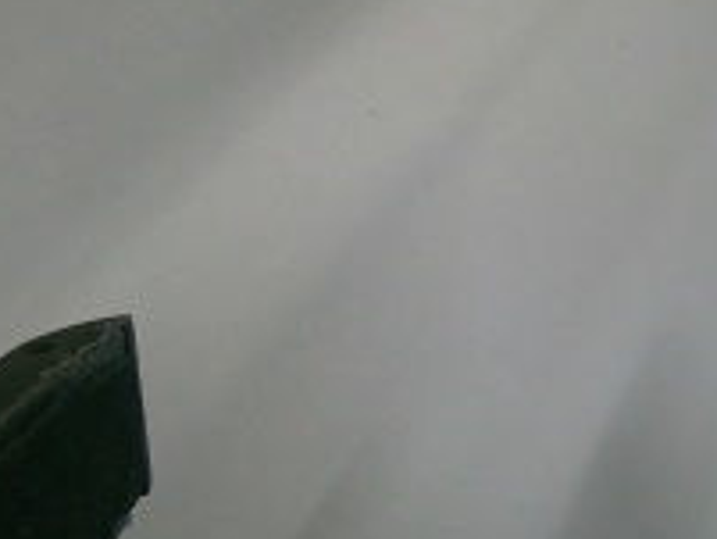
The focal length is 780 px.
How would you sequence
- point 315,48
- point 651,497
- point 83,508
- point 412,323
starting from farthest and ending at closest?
point 315,48 → point 412,323 → point 651,497 → point 83,508

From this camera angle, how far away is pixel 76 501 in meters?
0.08

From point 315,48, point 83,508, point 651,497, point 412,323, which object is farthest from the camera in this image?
point 315,48

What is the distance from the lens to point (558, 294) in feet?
0.53

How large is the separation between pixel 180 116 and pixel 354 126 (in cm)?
4.1

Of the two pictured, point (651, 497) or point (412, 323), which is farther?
point (412, 323)

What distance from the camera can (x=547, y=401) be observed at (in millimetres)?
147

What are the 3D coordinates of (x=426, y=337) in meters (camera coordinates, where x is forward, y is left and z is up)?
(0.155, -0.014, -0.014)

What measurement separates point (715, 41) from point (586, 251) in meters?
0.09

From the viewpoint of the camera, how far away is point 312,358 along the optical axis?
0.15m

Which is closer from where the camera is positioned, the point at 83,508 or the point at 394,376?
the point at 83,508

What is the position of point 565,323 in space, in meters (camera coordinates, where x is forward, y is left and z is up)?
(0.157, -0.043, -0.011)

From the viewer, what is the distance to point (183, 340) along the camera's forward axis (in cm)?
15.4

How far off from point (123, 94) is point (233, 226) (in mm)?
48

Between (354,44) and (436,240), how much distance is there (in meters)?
0.07

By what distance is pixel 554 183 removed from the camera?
7.01 inches

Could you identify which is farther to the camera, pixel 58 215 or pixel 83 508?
pixel 58 215

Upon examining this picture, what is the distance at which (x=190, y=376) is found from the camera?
150mm

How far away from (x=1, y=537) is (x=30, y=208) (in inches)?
4.60

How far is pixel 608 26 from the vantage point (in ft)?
0.69

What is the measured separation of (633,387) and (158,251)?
3.96 inches

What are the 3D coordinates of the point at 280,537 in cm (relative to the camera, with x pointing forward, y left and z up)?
(13.3, 1.3, -4.6)

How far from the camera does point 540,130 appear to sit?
188 millimetres
